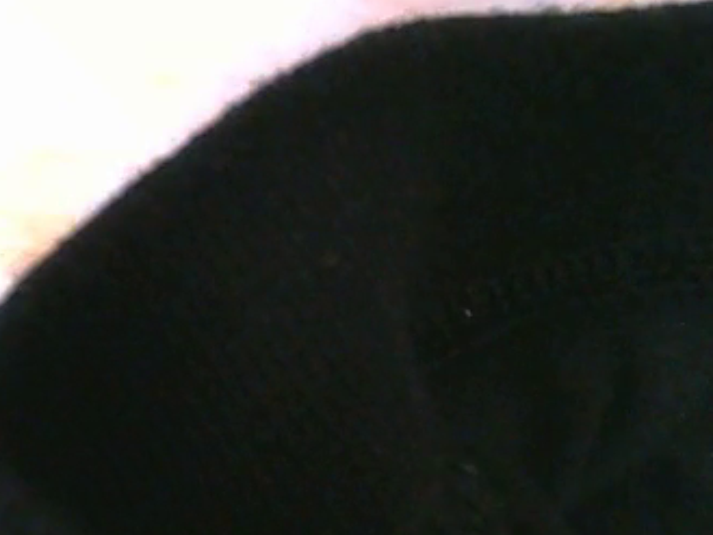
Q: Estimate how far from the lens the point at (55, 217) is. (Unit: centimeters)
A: Around 27.9 cm
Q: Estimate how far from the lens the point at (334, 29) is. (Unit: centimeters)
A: Around 30.3 cm
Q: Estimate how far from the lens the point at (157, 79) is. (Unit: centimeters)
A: Around 27.9 cm
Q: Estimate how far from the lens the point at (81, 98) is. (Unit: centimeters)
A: Around 27.0 cm
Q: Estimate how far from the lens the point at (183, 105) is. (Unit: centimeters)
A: Around 28.7 cm
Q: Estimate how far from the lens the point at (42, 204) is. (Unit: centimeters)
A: Around 27.6 cm
